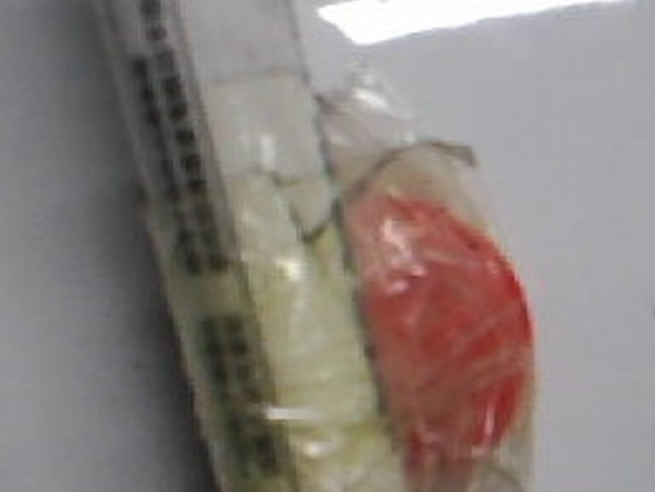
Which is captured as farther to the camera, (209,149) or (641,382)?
(641,382)

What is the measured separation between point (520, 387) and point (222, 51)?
0.136 feet

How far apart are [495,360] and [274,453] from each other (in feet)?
0.083

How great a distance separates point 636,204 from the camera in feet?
0.399

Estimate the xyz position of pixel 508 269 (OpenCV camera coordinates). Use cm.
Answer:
(1.7, 0.2, 11.4)

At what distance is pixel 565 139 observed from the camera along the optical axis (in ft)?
0.394

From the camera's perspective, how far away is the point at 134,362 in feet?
0.390

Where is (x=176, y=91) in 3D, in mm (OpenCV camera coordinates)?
(-12, -12, 96)

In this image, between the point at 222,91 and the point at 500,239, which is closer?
the point at 222,91

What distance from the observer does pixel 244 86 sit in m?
0.097

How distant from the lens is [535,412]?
123mm

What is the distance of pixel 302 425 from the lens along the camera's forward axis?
3.84 inches

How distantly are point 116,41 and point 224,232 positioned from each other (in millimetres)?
17

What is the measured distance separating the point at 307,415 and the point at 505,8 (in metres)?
0.045

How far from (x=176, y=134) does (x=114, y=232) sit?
0.024 m

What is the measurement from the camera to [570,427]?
0.407 feet

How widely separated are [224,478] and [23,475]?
1.15 inches

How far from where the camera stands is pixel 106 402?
0.119 meters

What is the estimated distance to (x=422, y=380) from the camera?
10.7 cm

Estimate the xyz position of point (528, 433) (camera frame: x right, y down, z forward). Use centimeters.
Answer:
(1.9, 1.7, 11.4)

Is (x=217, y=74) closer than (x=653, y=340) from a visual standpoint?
Yes
